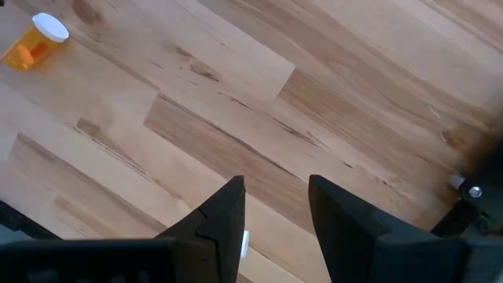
Report the yellowish bottle's offset above or below the gripper's aim line in the gripper's own frame. [centimetres] Count down as positive.
-7
Camera view: the yellowish bottle left or right of the gripper?
left
Advance the TCP 7.4 cm along its approach direction: would it remain short of the yellowish bottle?
yep
